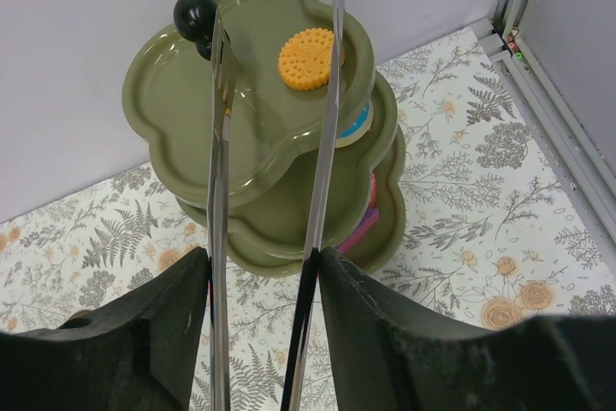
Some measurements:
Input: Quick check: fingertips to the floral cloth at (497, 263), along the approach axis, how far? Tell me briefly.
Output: The floral cloth at (497, 263): 134 millimetres.
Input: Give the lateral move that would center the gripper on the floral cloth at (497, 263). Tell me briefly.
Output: Should be 258 millimetres to the right.
